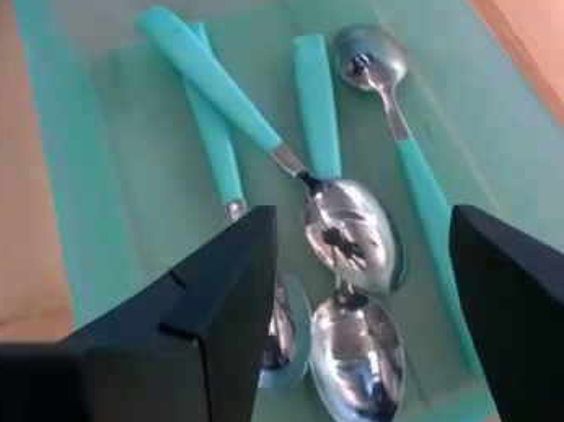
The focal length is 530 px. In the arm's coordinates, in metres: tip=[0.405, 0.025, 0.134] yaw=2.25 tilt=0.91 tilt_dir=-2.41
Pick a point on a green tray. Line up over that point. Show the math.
Green tray: pixel (543, 206)
Spot straight below the gripper: (372, 347)
Error right in the image ≈ 0.085 m
Error up in the image ≈ 0.067 m
Image right, in the arm's axes = (cos(yaw), sin(yaw)) = (cos(2.25), sin(2.25)) = (-0.628, 0.778)
Image up, in the arm's axes = (-sin(yaw), cos(yaw)) = (-0.778, -0.628)
Move = error right × image right + error up × image up = 0.085 × (-0.628, 0.778) + 0.067 × (-0.778, -0.628) = (-0.106, 0.024) m
New position = tip + move = (0.405, 0.025) + (-0.106, 0.024) = (0.299, 0.049) m
Length of the move = √((-0.106)² + 0.024²) = 0.109 m
Lined up to begin with (within 0.02 m)? 0.109 ≥ 0.02, so no
